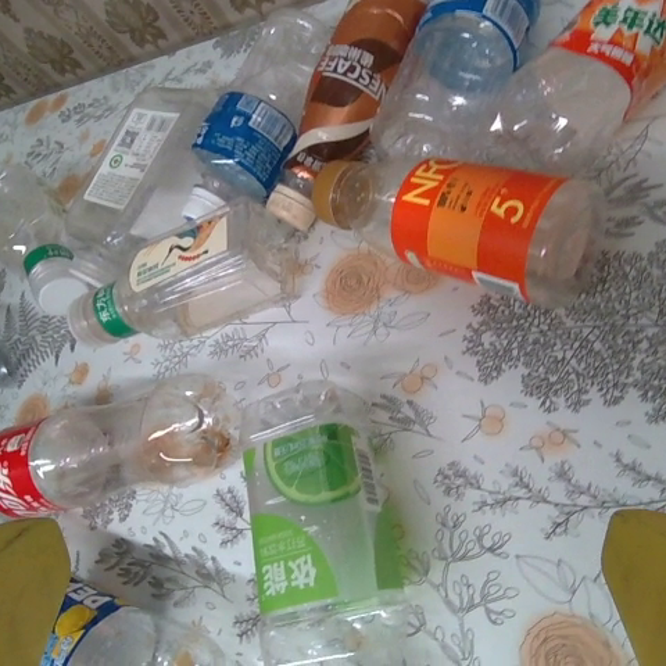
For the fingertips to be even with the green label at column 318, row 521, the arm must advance 0.103 m.
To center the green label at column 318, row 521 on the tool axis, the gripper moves 0.005 m to the left and 0.096 m down.
